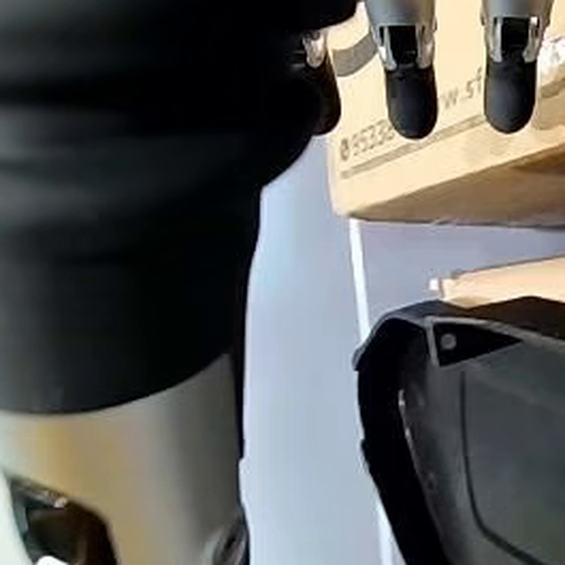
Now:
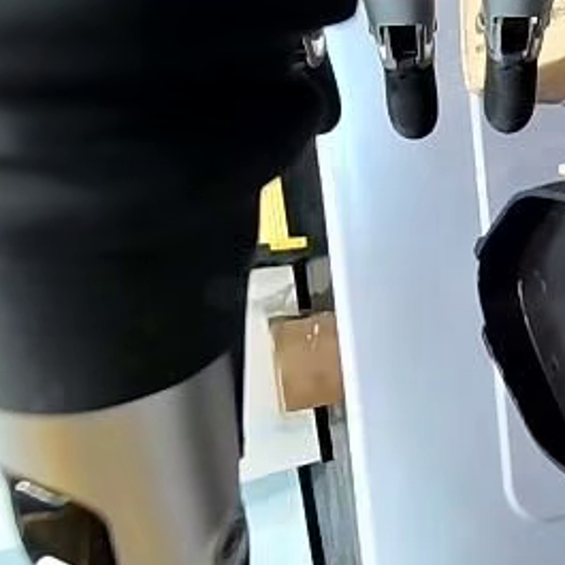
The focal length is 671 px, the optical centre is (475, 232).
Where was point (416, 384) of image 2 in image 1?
[292, 505]
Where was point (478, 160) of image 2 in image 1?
[358, 267]
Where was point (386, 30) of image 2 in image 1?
on the gripper
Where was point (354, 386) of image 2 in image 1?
hidden
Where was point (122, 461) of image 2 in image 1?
on the gripper
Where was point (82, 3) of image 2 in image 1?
on the gripper
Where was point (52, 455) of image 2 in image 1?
on the gripper
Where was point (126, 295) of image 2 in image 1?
on the gripper
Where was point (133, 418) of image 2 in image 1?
on the gripper
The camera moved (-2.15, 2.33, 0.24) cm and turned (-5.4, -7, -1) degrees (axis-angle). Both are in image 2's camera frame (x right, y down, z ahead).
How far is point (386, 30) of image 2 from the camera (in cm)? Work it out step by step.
Same point in image 1: it moves with the camera, so can't triangulate
Estimated depth ≈ 14.9 cm
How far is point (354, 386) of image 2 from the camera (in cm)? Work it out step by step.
Same point in image 1: hidden, so can't triangulate
Estimated depth ≈ 37.2 cm
